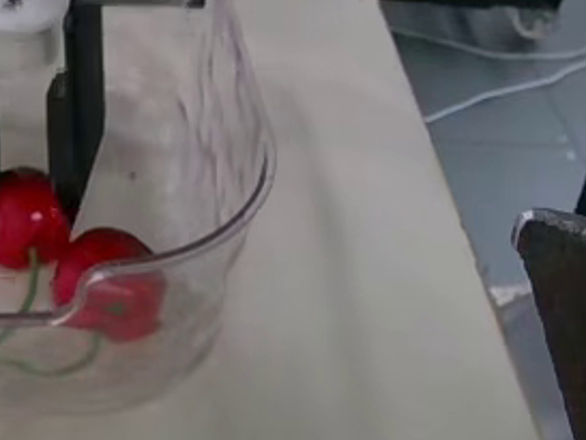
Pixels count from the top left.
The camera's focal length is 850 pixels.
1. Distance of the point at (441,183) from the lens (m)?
It's roughly 0.320 metres from the lens.
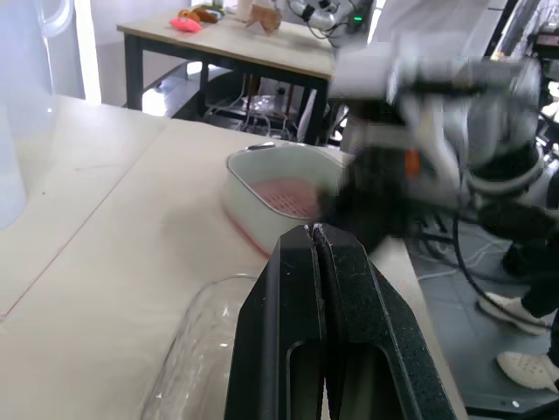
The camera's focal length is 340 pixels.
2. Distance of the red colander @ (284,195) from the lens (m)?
It's roughly 0.460 metres from the lens.
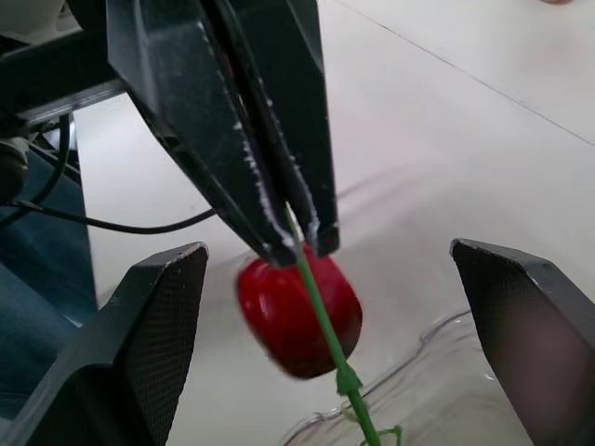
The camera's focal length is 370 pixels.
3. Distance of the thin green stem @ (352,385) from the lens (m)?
It's roughly 0.079 metres from the lens.
